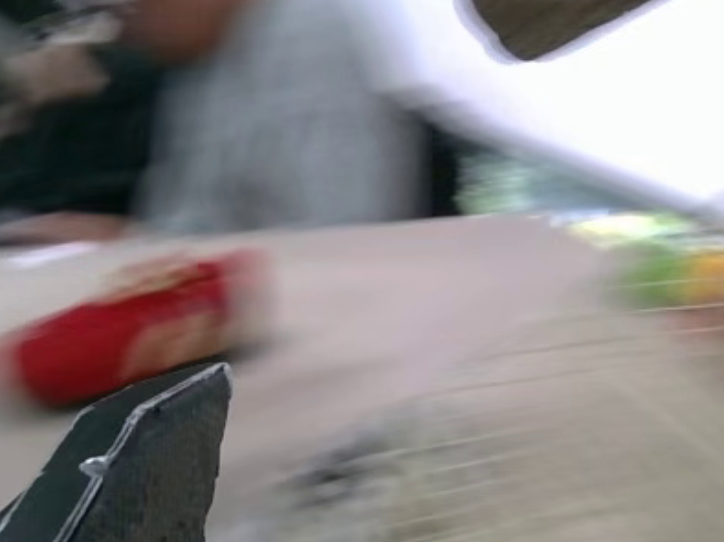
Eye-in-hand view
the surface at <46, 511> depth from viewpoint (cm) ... 6.4
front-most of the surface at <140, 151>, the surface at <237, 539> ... surface at <237, 539>
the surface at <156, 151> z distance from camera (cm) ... 93.1
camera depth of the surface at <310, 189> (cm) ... 86.1
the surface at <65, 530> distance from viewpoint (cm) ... 6.2
